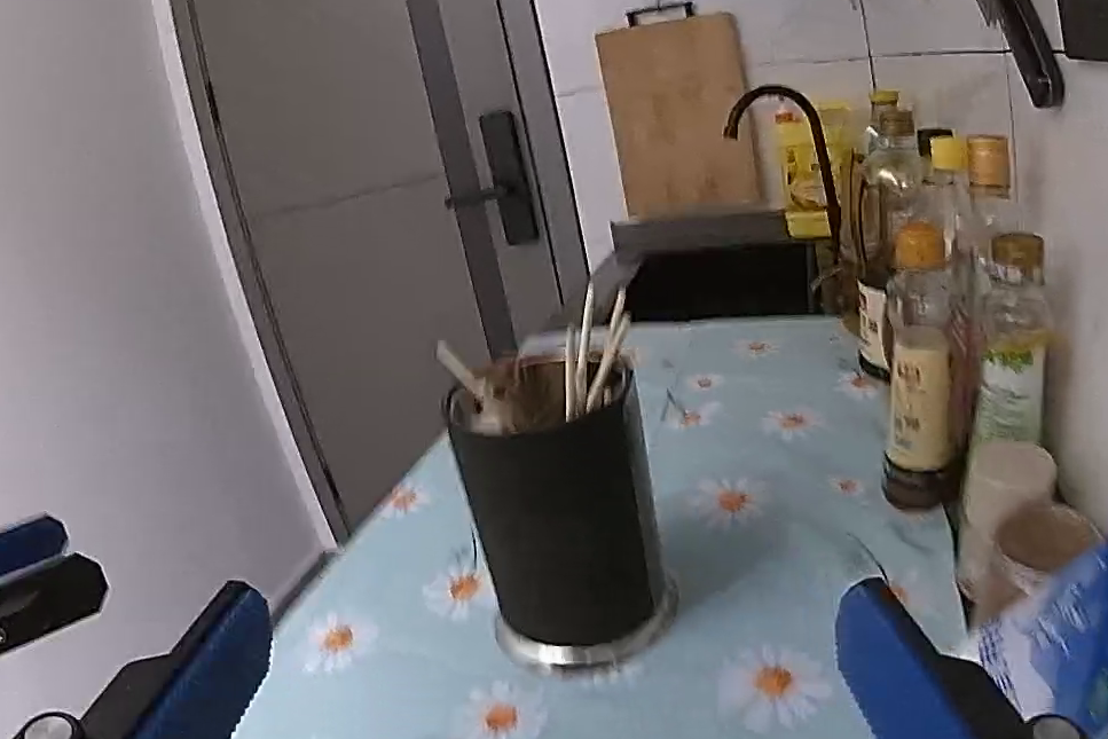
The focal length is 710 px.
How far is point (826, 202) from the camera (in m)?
1.120
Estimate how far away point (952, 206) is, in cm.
44.3
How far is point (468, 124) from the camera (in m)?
1.366
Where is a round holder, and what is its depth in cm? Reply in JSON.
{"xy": [559, 501], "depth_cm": 35.3}
